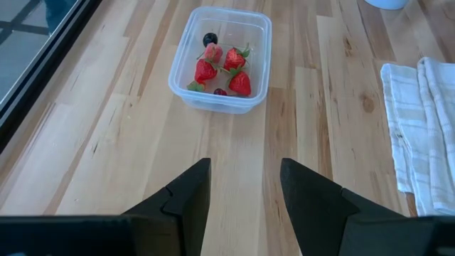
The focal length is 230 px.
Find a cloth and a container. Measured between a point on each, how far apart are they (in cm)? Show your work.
Cloth: at (419, 89), depth ≈ 33.8 cm
Container: at (240, 27), depth ≈ 38.6 cm
Difference across the image ≈ 28.6 cm
Depth difference = 38.6 − 33.8 = 4.8 cm
Total distance = √(difference across the image² + depth difference²) = √(28.6² + 4.8²) = 29.0 cm
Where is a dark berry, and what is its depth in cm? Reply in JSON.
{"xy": [210, 38], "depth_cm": 35.9}
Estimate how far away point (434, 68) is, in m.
0.346
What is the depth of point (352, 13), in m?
0.438
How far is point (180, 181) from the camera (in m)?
0.079
